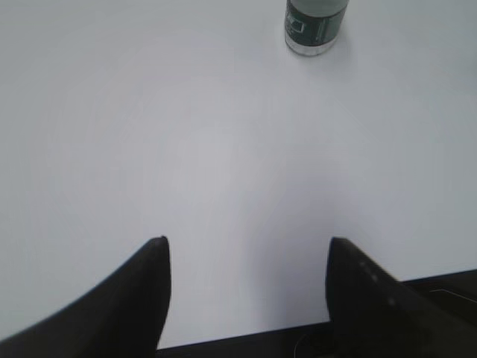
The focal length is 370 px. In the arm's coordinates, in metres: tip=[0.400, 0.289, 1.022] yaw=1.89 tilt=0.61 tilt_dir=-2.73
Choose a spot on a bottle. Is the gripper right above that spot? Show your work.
Bottle: at (311, 20)
Going straight down, the gripper lands at: (257, 262)
Error right in the picture ≈ 0.050 m
Error up in the picture ≈ 0.219 m
Picture right, in the arm's axes = (cos(yaw), sin(yaw)) = (cos(1.89), sin(1.89)) = (-0.314, 0.949)
Picture up, in the arm's axes = (-sin(yaw), cos(yaw)) = (-0.949, -0.314)
Move = error right · picture right + error up · picture up = 0.050 · (-0.314, 0.949) + 0.219 · (-0.949, -0.314) = (-0.224, -0.021) m
Target = tip + move = (0.400, 0.289) + (-0.224, -0.021) = (0.176, 0.268) m
Length of the move = √((-0.224)² + (-0.021)²) = 0.225 m
Lined up (within 0.02 m)? 0.225 ≥ 0.02, so no
